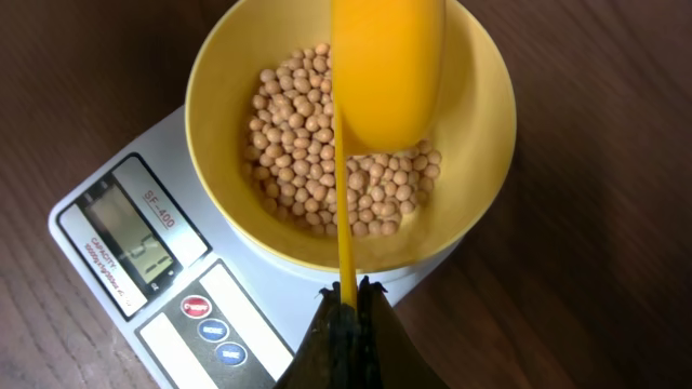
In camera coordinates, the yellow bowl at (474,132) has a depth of 144mm.
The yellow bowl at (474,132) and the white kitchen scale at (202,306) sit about 149mm from each other.
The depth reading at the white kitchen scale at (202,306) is 170mm.
